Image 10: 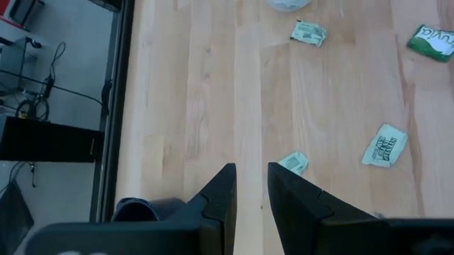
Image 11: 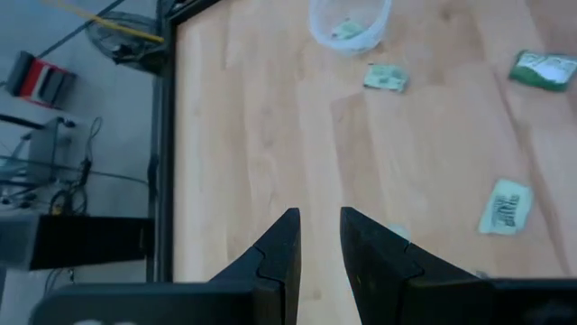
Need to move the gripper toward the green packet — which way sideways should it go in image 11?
Right

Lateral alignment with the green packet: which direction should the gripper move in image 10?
Right

